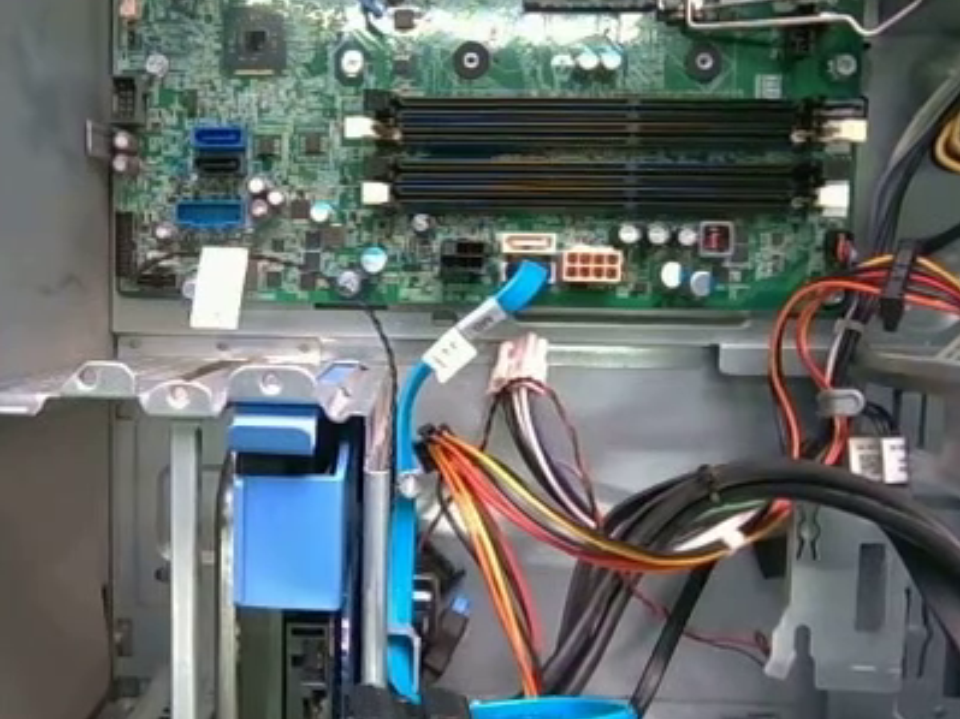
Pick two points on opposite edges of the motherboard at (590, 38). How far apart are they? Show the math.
Real size ~ 24.4 cm
Endpoints: (115, 31), (861, 43)
Size in pixels = sqrt((861 - 115)**2 + (43 - 31)**2) = 746 px
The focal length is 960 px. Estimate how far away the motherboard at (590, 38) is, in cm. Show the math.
Distance = focal length * real size / size in pixels = 960 * 24.4 / 746 = 31.4 cm
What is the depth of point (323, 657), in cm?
19.1
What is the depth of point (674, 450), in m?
0.329
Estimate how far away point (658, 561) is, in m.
0.264
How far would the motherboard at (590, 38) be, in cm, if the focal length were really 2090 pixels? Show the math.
Distance = focal length * real size / size in pixels = 2090 * 24.4 / 746 = 68.4 cm
